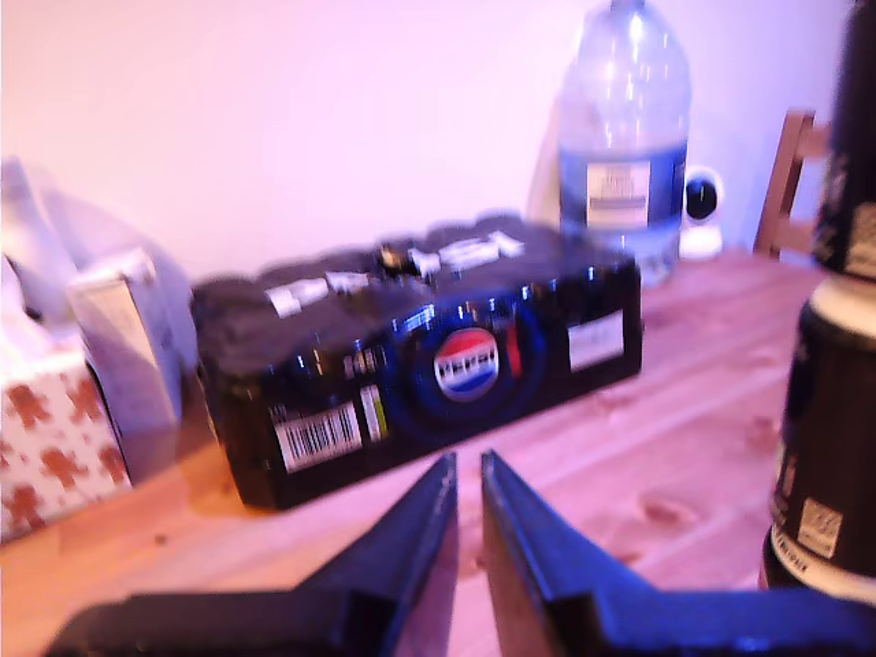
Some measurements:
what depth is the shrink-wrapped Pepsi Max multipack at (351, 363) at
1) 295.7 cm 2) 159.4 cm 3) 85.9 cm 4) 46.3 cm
4

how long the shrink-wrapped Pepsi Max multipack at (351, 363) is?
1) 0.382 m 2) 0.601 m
1

